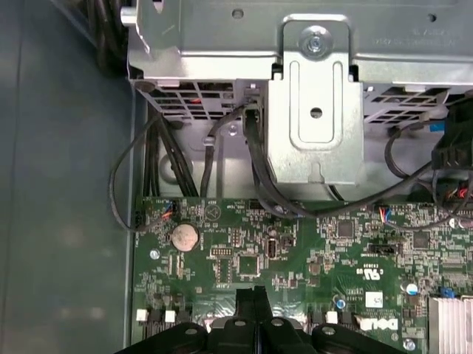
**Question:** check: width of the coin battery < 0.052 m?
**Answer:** Yes

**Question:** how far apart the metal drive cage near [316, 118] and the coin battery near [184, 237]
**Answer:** Approximately 0.130 m

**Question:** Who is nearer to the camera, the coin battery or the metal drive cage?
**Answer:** The metal drive cage

